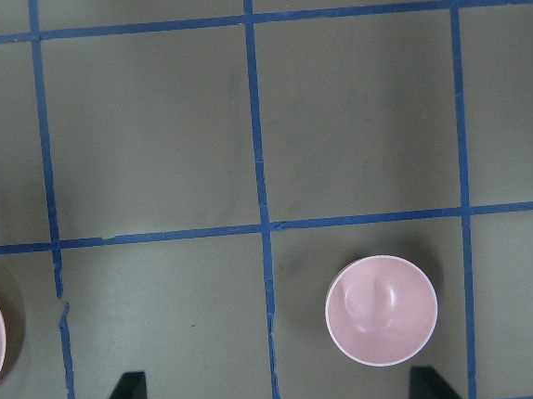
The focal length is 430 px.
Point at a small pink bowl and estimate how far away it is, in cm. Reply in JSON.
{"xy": [381, 301], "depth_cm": 50.9}
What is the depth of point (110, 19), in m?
0.49
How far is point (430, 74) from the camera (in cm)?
49.9
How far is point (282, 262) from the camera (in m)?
0.51
